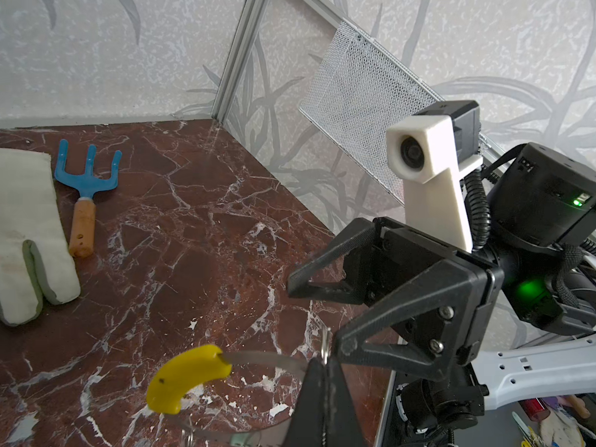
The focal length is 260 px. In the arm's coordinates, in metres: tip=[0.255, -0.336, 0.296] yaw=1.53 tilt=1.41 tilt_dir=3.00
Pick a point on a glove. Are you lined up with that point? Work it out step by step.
Glove: at (41, 270)
Going straight down, the gripper lands: below the image
Gap right in the image ≈ -0.210 m
Gap up in the image ≈ 0.160 m
Image right, in the arm's axes = (cos(yaw), sin(yaw)) = (cos(1.53), sin(1.53)) = (0.041, 0.999)
Image up, in the arm's axes = (-sin(yaw), cos(yaw)) = (-0.999, 0.041)
Move = gap right · image right + gap up · image up = -0.210 · (0.041, 0.999) + 0.160 · (-0.999, 0.041) = (-0.168, -0.203) m
New position = tip + move = (0.255, -0.336) + (-0.168, -0.203) = (0.087, -0.539) m
Length of the move = √((-0.168)² + (-0.203)²) = 0.264 m
Lined up (within 0.02 m)? 0.264 ≥ 0.02, so no
